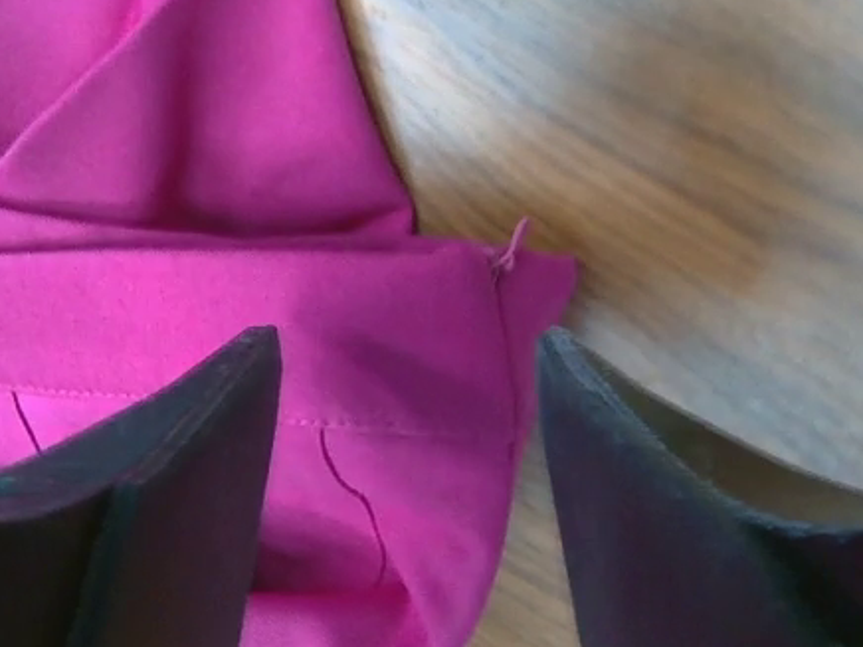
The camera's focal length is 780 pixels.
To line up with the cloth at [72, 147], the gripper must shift left.
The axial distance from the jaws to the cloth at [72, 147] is 2.2 in.
